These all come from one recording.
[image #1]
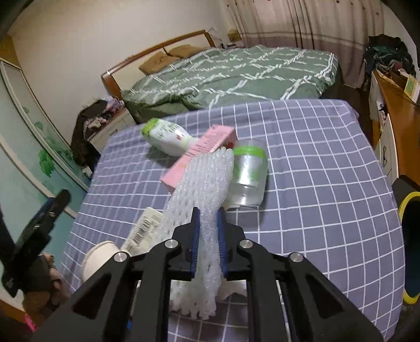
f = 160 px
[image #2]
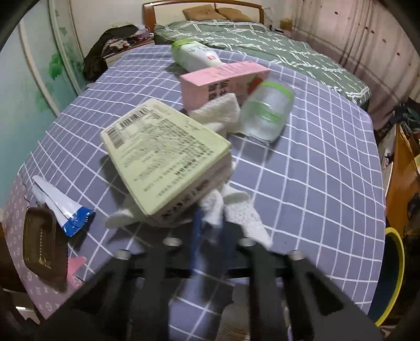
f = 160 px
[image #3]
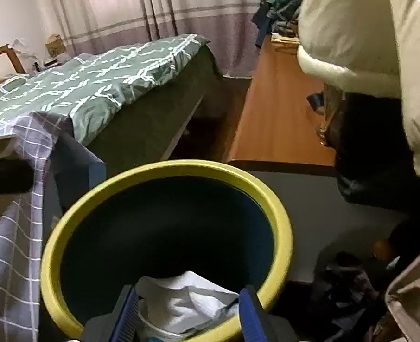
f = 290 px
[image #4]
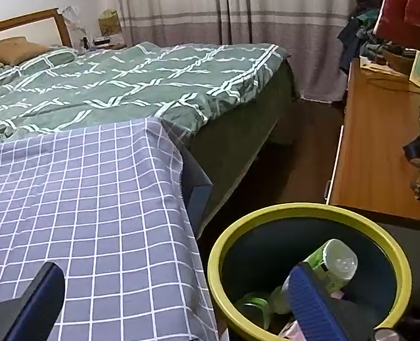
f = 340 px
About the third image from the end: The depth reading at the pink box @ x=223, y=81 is 15 centimetres.
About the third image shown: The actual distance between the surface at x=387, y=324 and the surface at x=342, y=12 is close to 51 centimetres.
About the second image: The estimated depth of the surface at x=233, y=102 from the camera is 15 centimetres.
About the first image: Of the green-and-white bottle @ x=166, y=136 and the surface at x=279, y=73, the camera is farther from the surface at x=279, y=73.
